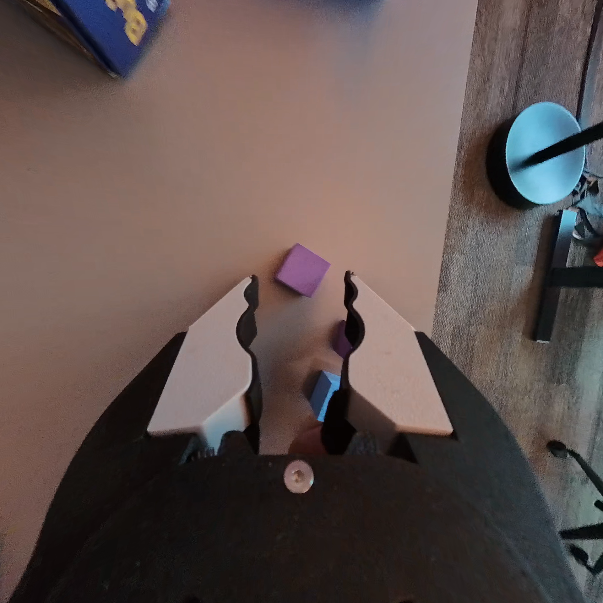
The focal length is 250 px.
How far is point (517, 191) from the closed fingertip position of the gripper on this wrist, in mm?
1210

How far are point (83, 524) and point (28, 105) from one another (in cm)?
21.1

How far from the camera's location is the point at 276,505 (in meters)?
0.045

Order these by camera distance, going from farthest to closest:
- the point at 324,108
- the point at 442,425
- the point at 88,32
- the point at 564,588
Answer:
the point at 324,108
the point at 88,32
the point at 442,425
the point at 564,588

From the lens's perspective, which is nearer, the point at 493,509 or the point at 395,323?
the point at 493,509

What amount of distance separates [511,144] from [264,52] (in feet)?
3.943

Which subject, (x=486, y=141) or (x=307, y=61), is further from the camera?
(x=486, y=141)

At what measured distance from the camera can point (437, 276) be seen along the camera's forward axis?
0.198 m

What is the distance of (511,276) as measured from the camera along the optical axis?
106.5 cm

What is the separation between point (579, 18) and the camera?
1.025 metres

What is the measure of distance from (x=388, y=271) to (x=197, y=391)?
0.160m

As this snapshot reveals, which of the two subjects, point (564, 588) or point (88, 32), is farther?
point (88, 32)

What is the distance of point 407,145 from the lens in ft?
0.608

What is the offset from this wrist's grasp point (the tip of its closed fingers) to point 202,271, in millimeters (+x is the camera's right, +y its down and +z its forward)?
(-65, -5, 14)

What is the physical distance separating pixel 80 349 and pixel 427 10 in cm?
32.8

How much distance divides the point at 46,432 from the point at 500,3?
1.715 meters

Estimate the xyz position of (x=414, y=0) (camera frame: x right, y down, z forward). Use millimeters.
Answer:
(79, -211, 178)

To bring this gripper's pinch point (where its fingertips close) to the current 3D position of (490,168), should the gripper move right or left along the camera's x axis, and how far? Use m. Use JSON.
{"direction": "right", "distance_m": 0.747}

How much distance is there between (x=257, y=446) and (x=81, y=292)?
0.152 m

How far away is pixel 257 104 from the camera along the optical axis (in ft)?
0.539

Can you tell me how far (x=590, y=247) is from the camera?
3.702 ft

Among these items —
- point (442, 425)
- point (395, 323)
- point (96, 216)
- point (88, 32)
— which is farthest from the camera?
point (96, 216)

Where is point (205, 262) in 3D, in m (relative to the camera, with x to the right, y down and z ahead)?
(-0.063, -0.026, 0.166)

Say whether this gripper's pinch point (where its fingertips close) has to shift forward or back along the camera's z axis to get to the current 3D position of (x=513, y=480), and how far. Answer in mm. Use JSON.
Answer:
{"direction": "back", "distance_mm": 100}

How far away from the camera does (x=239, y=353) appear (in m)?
0.082

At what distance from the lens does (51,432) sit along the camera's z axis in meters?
0.156

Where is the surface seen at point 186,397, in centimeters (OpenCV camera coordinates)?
(-3.1, 2.6, 6.8)
